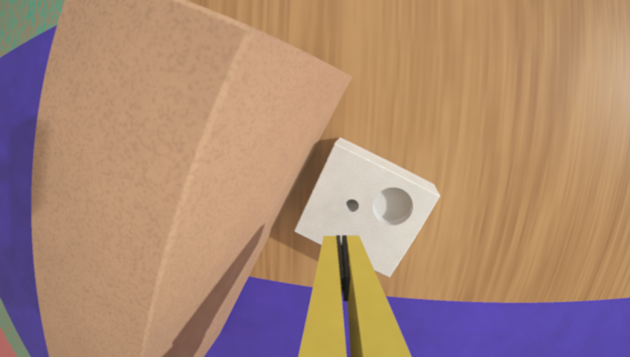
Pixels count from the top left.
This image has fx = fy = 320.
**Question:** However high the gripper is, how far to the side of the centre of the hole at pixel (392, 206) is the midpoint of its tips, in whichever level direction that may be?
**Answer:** 1.0 inches.

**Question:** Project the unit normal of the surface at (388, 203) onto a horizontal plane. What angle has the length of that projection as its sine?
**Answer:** 0 degrees.

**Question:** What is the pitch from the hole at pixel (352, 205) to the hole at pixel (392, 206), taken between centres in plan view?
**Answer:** 0.9 inches.

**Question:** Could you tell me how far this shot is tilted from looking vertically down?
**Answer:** 19 degrees.

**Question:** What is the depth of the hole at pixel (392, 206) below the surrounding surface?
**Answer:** 0.3 inches.

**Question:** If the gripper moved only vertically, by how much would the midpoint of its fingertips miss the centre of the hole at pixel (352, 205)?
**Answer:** 0.1 inches.

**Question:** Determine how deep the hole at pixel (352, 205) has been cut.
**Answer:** 0.6 inches.

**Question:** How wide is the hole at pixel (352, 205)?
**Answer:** 0.3 inches.

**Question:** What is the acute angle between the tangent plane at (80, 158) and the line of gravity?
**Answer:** 90 degrees.

